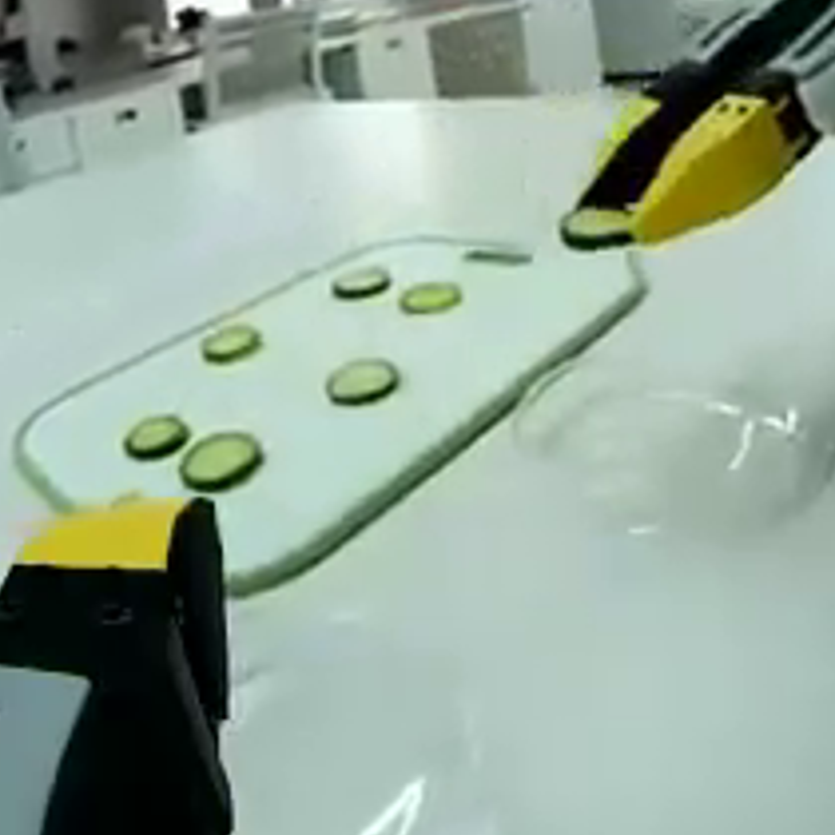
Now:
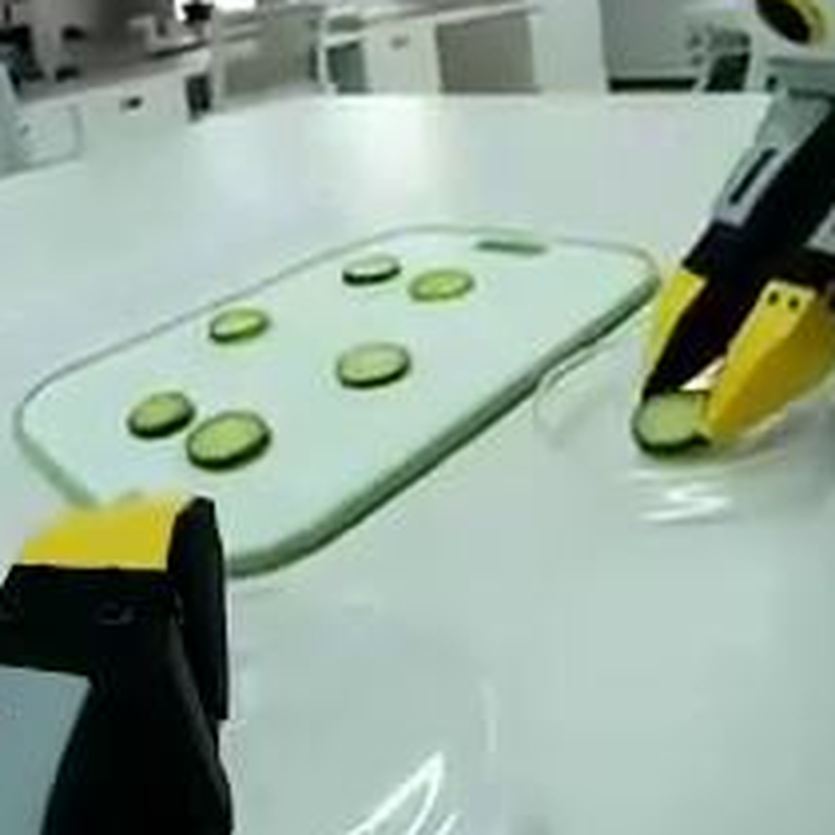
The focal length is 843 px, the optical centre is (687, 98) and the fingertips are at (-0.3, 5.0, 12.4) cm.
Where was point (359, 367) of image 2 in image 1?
[349, 384]
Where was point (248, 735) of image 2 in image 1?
[245, 742]
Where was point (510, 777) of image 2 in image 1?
[497, 790]
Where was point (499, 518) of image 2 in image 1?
[485, 533]
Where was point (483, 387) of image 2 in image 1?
[470, 401]
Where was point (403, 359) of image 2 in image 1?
[392, 375]
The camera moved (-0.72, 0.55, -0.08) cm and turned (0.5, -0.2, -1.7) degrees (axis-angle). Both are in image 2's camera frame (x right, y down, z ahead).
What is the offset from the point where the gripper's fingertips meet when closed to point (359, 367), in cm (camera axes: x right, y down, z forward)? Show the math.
In image 1: (349, 384)
Lens distortion: too large to triangulate
Estimated depth ≈ 30.9 cm
Right of the camera ≈ -13.2 cm
Down from the camera ≈ 10.8 cm
Offset = (right, down, depth) − fingertips = (-13.2, 10.8, 30.9) − (-0.3, 5.0, 12.4) = (-12.9, 5.8, 18.5) cm
If I closed now, would that point be between the fingertips? no
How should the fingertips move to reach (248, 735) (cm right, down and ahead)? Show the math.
In image 1: (245, 742)
Lens distortion: too large to triangulate
Estimated depth ≈ 13.2 cm
Right of the camera ≈ -10.1 cm
Down from the camera ≈ 14.7 cm
Offset = (right, down, depth) − fingertips = (-10.1, 14.7, 13.2) − (-0.3, 5.0, 12.4) = (-9.8, 9.7, 0.8) cm
If I closed now, would that point be between the fingertips? no
